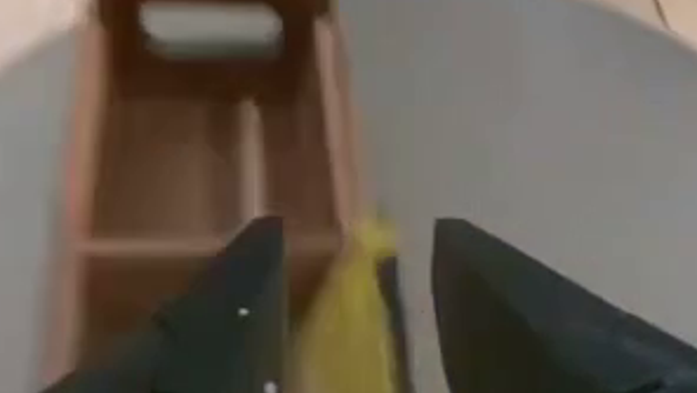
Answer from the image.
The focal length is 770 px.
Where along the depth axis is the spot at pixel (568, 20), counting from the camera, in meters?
0.325 meters.

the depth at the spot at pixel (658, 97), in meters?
0.309 meters.

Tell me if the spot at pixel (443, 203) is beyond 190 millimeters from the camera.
Yep.

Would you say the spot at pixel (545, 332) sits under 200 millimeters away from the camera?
Yep.

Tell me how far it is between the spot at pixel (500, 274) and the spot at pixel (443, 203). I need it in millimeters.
177 millimeters.

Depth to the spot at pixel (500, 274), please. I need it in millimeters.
89 millimeters.

